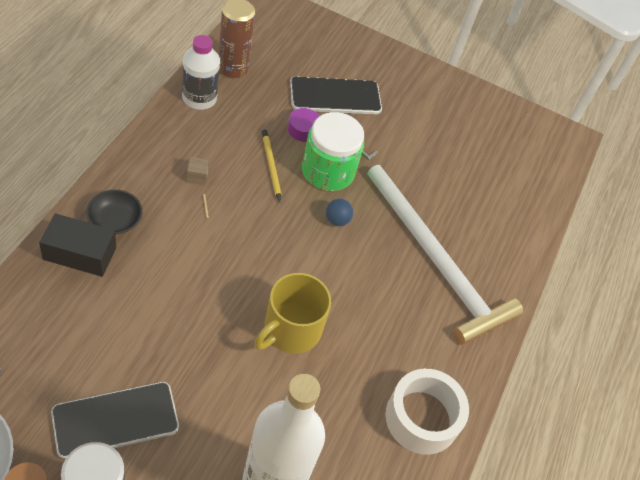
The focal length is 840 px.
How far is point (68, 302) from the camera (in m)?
1.152
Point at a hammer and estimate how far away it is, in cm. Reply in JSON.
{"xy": [447, 266], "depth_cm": 125.6}
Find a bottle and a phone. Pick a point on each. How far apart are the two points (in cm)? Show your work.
Bottle: pixel (200, 74), depth ~ 132.2 cm
Phone: pixel (335, 95), depth ~ 144.1 cm
Offset in the image plane ~ 21.4 cm
Depth offset = 144.1 - 132.2 = 11.9 cm
Distance = sqrt(offset in the image plane**2 + depth offset**2) = sqrt(21.4**2 + 11.9**2) = 24.5 cm
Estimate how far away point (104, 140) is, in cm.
216.8
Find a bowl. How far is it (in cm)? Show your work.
Location: (114, 210)
Edge pixels: (91, 200), (139, 220)
Apparent span = sqrt((139 - 91)**2 + (220 - 200)**2) = 52 px
Actual span ~ 7.6 cm
Depth = focal length * actual span / apparent span = 840 * 7.6 / 52 = 122.8 cm
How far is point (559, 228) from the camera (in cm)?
136.2
